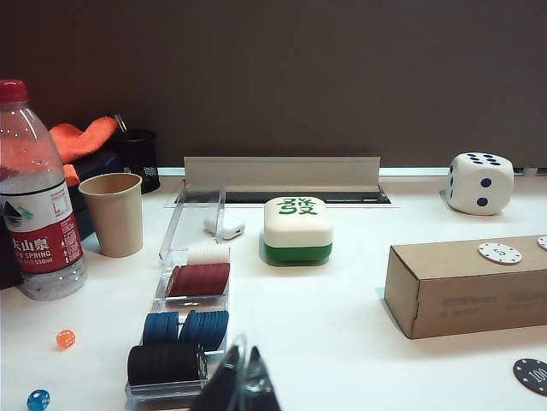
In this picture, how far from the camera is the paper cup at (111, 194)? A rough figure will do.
Its depth is about 47 centimetres.
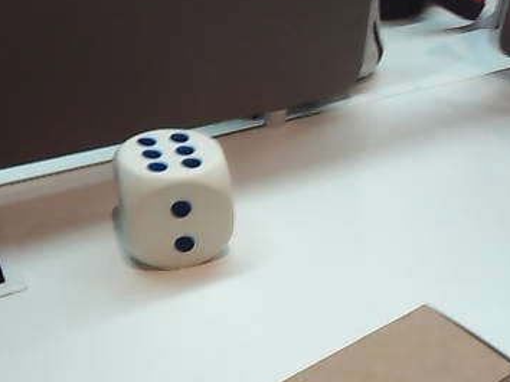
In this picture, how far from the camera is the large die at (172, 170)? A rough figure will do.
Its depth is about 47 centimetres.
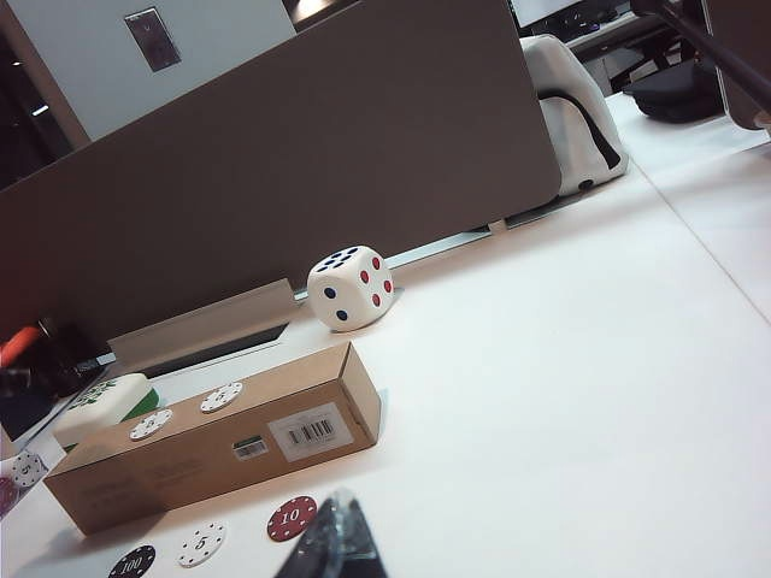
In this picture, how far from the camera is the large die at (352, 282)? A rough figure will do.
Its depth is about 64 centimetres.
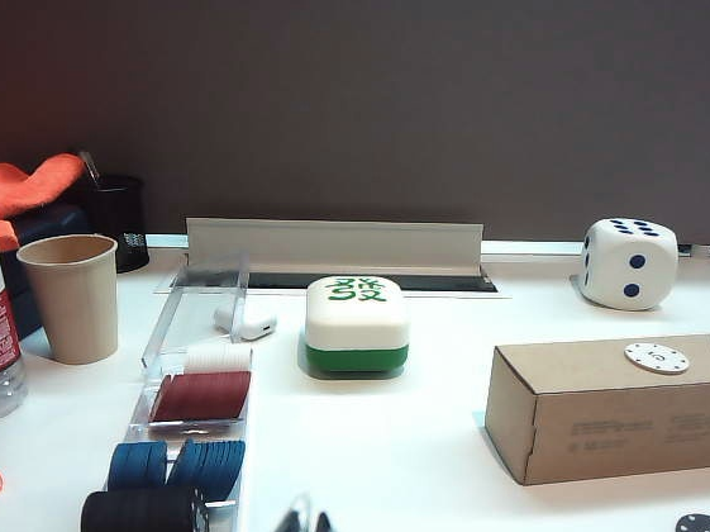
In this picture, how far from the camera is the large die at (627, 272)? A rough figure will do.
Its depth is about 61 centimetres.
